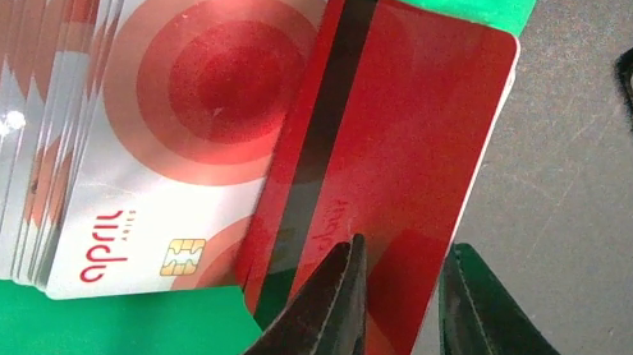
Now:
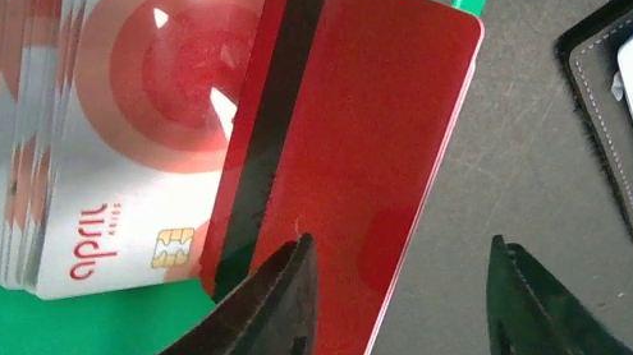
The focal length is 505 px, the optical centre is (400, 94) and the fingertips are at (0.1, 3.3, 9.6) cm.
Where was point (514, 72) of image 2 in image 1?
[574, 90]
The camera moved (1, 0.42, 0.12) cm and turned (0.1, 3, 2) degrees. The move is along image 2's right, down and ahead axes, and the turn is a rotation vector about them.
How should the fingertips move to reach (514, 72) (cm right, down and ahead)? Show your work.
Same point in image 1: (574, 90)
Lens distortion: small
Without the rotation = (574, 90) rotated by (-0.1, -3, -2) degrees = (545, 85)
Parallax in x = 545 - 514 = 31 px
Pixels from centre = 545 - 400 = 145 px
Depth = (focal length * move right - pixels from centre * move ahead) / parallax = (505 * 1 - 145 * 0.12) / 31 = (505 - 17.4) / 31 = 487.6 / 31 = 15.7 cm
Right of the camera = (x - centre x) * depth / focal length = (514 - 400) * 15.7 / 505 = 3.5 cm
Down from the camera = (y - centre y) * depth / focal length = (72 - 94) * 15.7 / 505 = -0.7 cm
From the fingertips = (right, down, depth) - fingertips = (3.5, -0.7, 15.7) - (0.1, 3.3, 9.6) = (3.4, -4.0, 6.1) cm
If I closed now, would that point be between the fingertips? no
